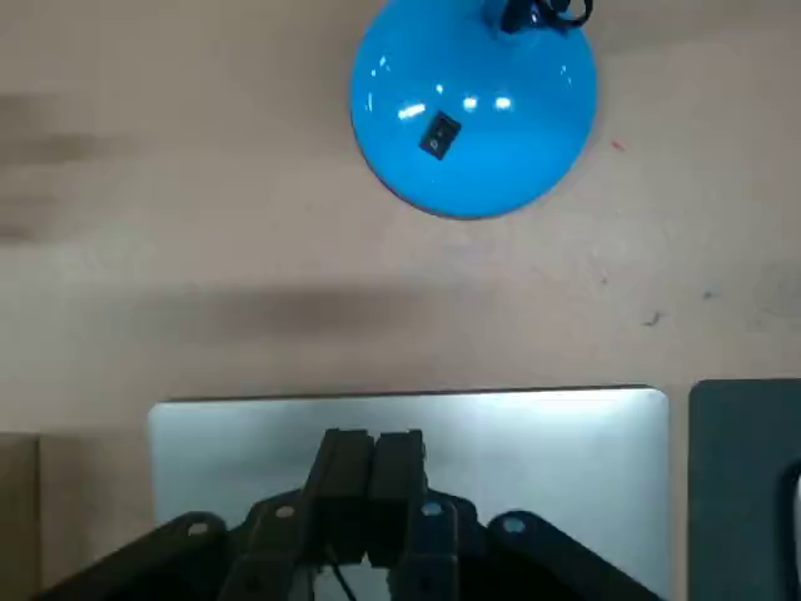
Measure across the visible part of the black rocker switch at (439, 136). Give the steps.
True size ≈ 2.0 cm
Endpoints: (429, 153), (450, 118)
Size in the image = sqrt((450 - 429)^2 + (153 - 118)^2) = 41 px
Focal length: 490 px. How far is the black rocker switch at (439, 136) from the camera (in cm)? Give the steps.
Depth = focal length * true size / size in the image = 490 * 2.0 / 41 = 23.9 cm
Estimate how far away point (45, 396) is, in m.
0.298
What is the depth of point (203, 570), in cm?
9.4
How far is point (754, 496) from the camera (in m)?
0.284
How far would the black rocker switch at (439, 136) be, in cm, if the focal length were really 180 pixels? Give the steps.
Depth = focal length * true size / size in the image = 180 * 2.0 / 41 = 8.8 cm
